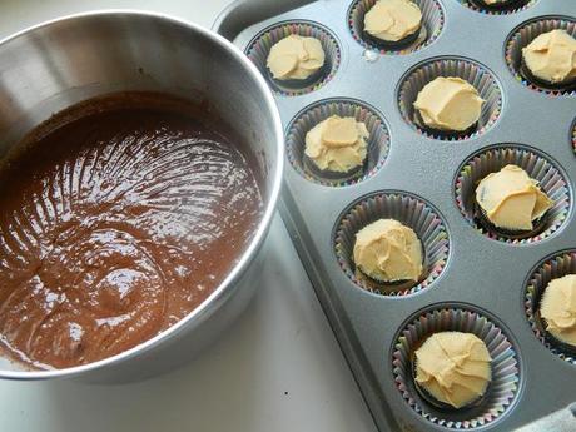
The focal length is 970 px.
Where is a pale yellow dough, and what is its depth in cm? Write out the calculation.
Pixel: (512, 199)
Opposite edges: (478, 184), (545, 212)
Size in the image = √((545 − 478)² + (212 − 184)²) = 73 px
Actual size ≈ 4.0 cm
Depth = focal length × actual size / size in the image = 970 × 4.0 / 73 = 53.2 cm
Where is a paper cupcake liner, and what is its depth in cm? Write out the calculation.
Pixel: (498, 366)
Opposite edges: (403, 328), (514, 403)
Size in the image = √((514 − 403)² + (403 − 328)²) = 134 px
Actual size ≈ 7.0 cm
Depth = focal length × actual size / size in the image = 970 × 7.0 / 134 = 50.7 cm
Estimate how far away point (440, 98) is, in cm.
58.0
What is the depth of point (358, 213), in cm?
55.6
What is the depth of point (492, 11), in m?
0.612
